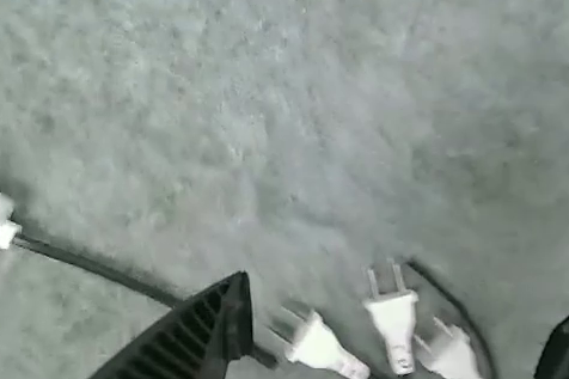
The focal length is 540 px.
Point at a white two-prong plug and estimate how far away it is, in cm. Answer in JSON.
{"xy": [392, 310], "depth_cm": 25.5}
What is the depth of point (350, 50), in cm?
24.6
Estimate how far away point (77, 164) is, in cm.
23.9
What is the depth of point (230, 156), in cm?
24.6
